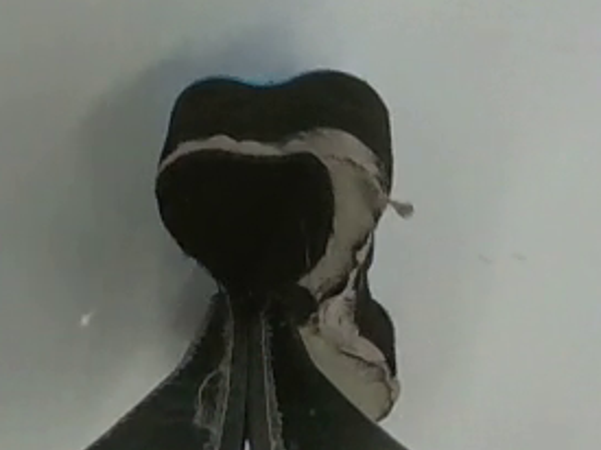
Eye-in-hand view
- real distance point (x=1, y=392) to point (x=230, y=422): 12.0 cm
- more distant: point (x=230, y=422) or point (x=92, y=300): point (x=92, y=300)
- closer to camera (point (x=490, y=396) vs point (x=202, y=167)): point (x=202, y=167)
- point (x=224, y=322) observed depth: 13.2 cm
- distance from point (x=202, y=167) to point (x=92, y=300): 7.1 cm
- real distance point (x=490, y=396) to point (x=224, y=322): 12.0 cm
